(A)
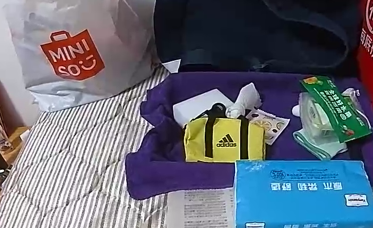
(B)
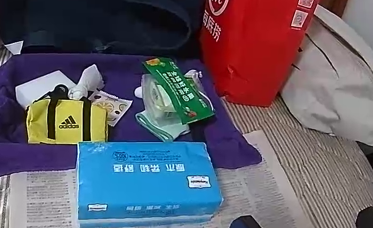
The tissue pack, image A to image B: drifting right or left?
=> left
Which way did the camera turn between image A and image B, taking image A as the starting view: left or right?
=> right
